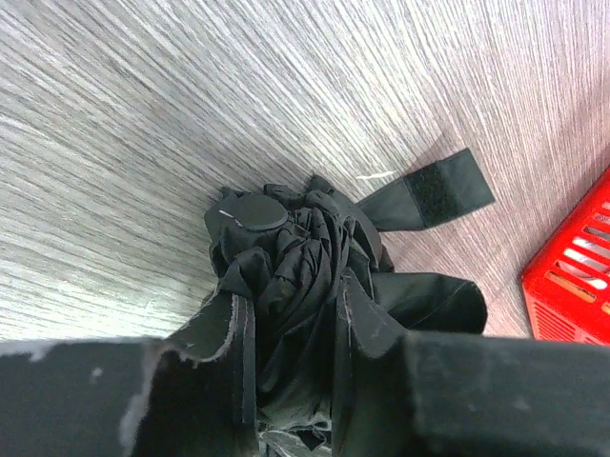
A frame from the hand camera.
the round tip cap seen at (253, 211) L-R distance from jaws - Left by 14 mm
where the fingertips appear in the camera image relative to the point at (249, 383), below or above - Above
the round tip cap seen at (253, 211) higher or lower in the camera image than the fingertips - Higher
